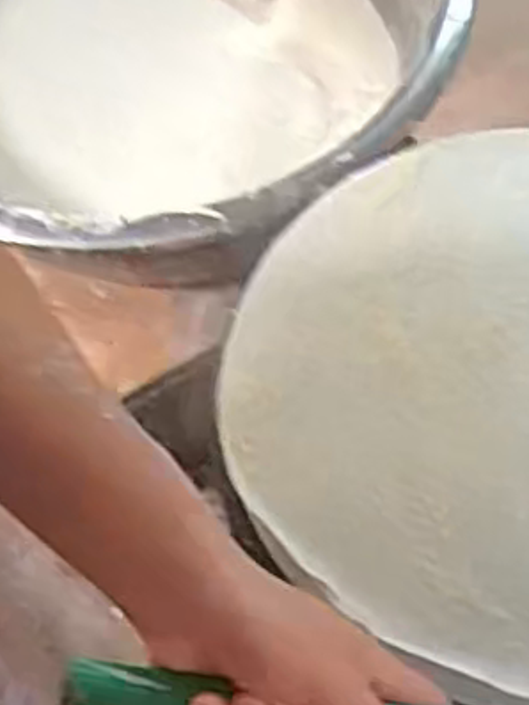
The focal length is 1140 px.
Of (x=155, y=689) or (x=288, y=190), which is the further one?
(x=288, y=190)

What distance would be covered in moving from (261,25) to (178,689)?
2.487 feet

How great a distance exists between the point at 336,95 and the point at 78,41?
234 mm

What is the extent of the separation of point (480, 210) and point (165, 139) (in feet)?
1.258

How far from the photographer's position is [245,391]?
65.5 cm

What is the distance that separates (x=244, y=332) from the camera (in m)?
0.676

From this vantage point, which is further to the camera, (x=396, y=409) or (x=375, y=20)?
(x=375, y=20)

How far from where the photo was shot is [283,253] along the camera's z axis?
2.304 ft

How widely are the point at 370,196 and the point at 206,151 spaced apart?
0.308 meters

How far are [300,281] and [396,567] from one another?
7.46 inches

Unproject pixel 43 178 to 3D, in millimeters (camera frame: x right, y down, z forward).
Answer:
(-182, -144, 986)

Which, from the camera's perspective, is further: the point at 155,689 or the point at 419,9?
the point at 419,9

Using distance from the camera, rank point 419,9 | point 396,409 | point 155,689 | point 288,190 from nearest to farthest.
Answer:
point 155,689
point 396,409
point 288,190
point 419,9

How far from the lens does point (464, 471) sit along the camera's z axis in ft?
2.012

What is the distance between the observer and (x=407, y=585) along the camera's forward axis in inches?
23.02

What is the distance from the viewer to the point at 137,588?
1.415 ft

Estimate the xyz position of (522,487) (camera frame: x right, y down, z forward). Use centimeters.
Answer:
(14.0, 7.3, 60.3)

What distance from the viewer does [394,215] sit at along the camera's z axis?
0.711m

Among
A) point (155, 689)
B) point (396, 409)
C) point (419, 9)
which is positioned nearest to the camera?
point (155, 689)

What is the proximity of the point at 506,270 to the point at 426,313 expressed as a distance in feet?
0.187

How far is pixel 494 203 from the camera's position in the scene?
70.8cm

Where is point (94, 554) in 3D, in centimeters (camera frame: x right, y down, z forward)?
(-6.4, 7.7, 43.7)

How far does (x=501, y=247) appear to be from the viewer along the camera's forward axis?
2.263ft
